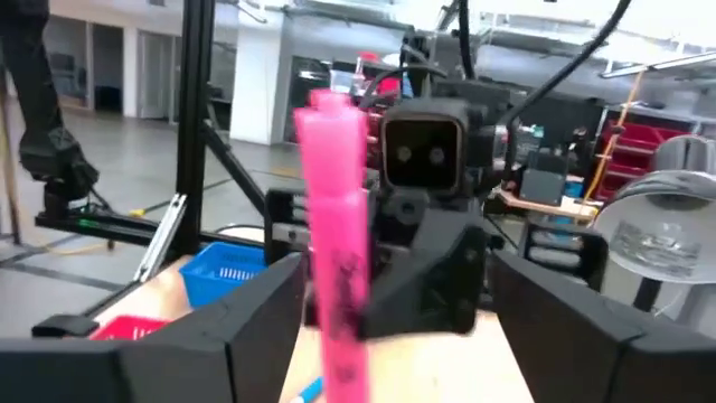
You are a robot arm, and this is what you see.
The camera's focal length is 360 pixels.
Question: From the TCP, which is closer: the blue marker or the pink highlighter? Reply in plain English.
Answer: Considering the blue marker and the pink highlighter, the one nearest the gripper tips turns out to be the pink highlighter.

